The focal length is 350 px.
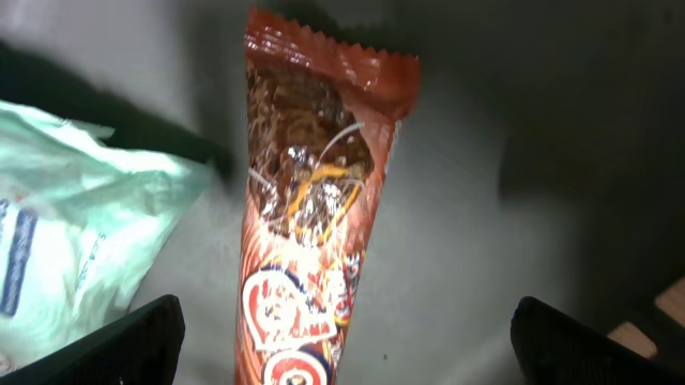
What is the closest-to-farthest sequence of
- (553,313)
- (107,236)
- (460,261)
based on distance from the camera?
1. (553,313)
2. (107,236)
3. (460,261)

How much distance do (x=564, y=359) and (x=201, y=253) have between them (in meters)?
0.118

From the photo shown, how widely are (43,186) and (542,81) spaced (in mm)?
148

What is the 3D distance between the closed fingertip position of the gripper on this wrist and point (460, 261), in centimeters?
5.9

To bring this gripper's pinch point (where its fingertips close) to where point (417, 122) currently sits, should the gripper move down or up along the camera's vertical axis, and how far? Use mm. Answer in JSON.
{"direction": "up", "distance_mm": 56}

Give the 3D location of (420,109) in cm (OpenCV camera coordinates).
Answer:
(2.3, -2.6, 10.8)

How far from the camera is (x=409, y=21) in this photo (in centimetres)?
9.9

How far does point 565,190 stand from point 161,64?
139 mm

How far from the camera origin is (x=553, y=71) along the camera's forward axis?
106mm

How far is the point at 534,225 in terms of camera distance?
0.126 meters

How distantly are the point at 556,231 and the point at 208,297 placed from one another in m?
0.137

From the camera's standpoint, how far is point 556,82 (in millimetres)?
107

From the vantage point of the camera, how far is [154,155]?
0.331ft

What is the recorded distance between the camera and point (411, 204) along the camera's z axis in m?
0.123

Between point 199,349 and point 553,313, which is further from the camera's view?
point 199,349

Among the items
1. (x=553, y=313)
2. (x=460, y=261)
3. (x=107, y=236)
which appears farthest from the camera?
(x=460, y=261)

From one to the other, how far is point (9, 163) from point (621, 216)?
0.193 metres

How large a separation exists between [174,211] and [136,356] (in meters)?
0.042

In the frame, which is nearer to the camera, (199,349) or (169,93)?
(169,93)

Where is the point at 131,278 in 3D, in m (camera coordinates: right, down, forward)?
(-0.074, 0.029, 0.119)

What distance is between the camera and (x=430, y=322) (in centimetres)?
14.3

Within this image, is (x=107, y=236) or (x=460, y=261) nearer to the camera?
(x=107, y=236)

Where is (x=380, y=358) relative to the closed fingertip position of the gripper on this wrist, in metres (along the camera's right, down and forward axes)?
(0.016, 0.039, 0.056)

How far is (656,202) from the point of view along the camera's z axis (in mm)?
121

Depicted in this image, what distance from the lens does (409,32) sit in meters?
0.100

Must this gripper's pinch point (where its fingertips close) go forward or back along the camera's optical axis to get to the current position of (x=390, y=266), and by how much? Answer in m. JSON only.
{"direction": "forward", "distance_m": 0.038}

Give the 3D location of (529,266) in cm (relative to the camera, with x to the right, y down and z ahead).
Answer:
(7.0, 2.8, 13.2)
